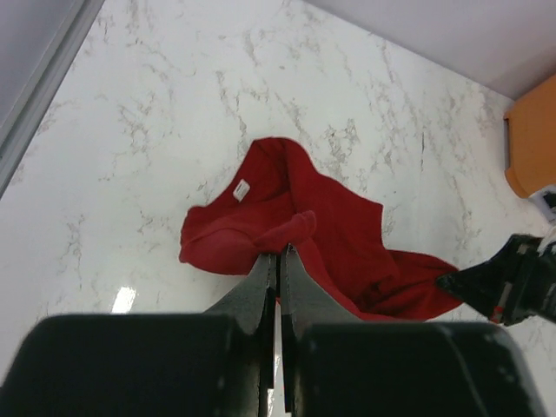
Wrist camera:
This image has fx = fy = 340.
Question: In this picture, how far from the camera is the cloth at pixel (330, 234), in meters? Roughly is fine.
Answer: 0.48 meters

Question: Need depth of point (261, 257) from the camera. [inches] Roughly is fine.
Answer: 5 inches

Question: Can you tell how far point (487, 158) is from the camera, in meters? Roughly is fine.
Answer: 0.69 meters

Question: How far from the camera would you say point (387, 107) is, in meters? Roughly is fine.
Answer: 0.64 meters

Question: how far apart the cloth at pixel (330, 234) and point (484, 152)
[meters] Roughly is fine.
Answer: 0.43 meters

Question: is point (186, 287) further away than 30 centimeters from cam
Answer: Yes

